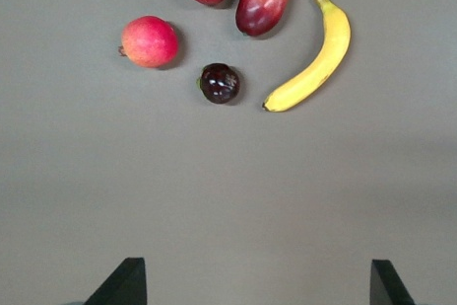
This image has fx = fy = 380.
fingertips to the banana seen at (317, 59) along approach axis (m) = 0.410
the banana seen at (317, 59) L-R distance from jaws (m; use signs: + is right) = 0.062
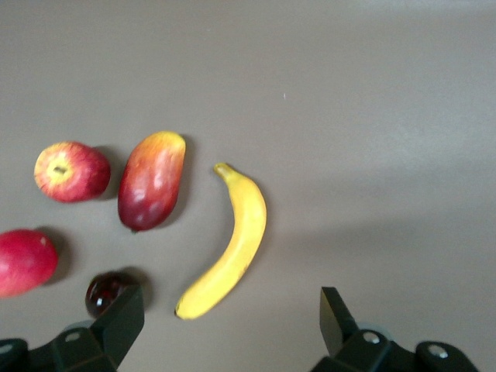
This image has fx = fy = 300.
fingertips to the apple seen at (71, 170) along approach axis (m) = 0.161
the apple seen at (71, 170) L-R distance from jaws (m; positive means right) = -0.181
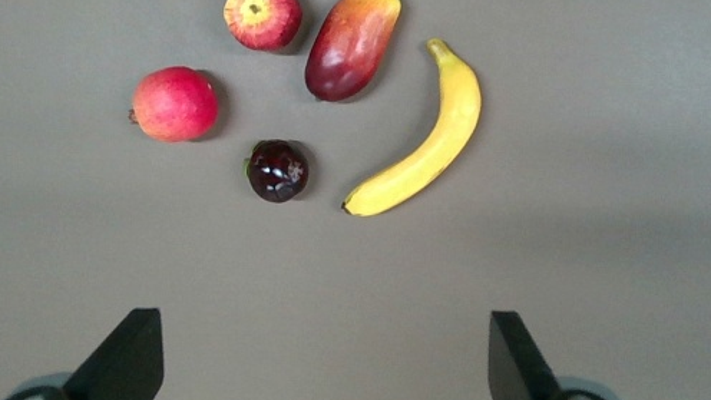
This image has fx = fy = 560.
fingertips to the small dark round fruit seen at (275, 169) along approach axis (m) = 0.365
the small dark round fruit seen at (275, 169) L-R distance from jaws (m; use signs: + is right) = -0.070
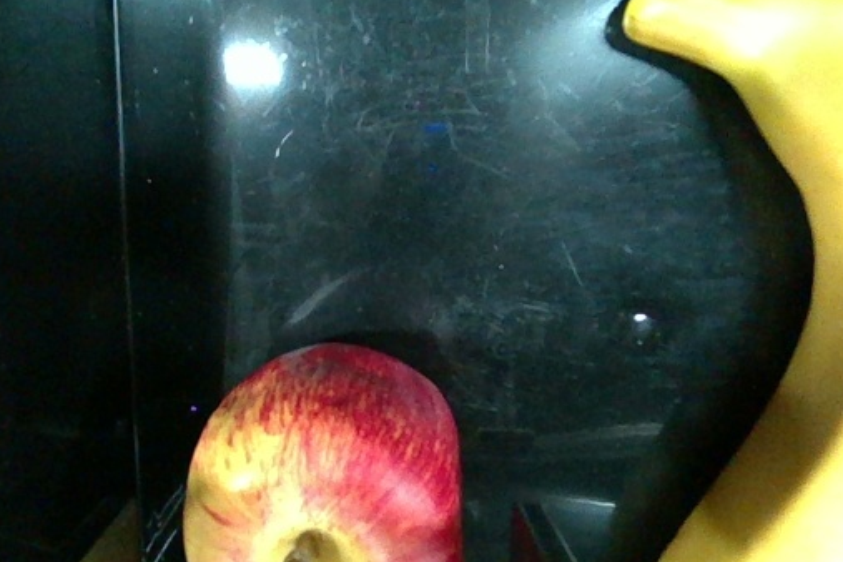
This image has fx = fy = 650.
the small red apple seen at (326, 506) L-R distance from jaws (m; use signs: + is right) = 0.003
